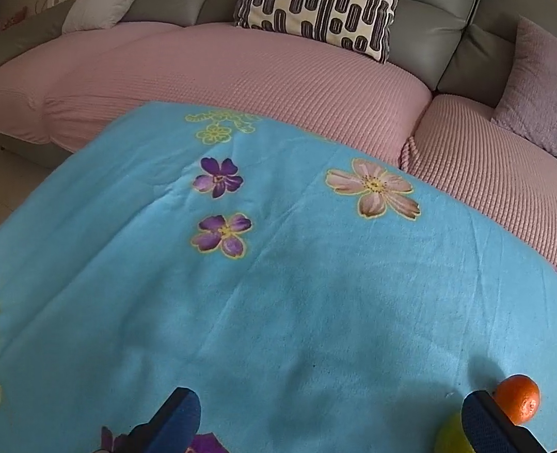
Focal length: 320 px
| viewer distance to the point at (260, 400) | 146 mm |
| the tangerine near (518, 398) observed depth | 131 mm |
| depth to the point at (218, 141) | 292 mm |
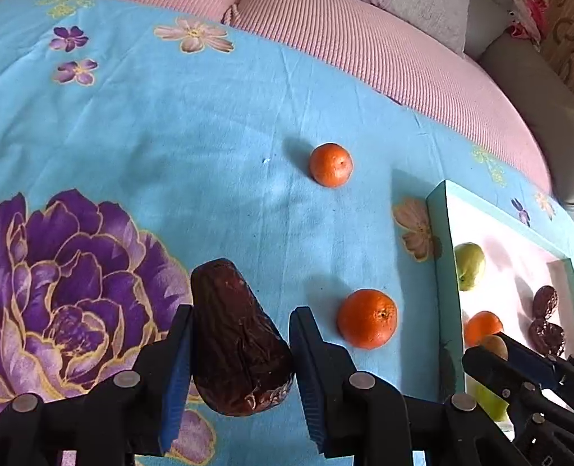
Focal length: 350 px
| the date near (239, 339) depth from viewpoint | 99 mm |
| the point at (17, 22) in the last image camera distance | 228 mm |
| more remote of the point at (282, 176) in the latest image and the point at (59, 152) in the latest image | the point at (282, 176) in the latest image |
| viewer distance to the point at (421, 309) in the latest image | 252 mm |
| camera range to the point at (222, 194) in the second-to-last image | 245 mm |
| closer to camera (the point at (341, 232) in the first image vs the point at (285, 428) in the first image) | the point at (285, 428) in the first image |
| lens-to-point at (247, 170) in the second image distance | 253 mm |
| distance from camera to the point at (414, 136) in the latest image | 380 mm |
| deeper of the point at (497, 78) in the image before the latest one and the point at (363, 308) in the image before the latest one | the point at (497, 78) in the image before the latest one |
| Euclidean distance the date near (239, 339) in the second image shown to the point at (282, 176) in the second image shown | 183 mm |
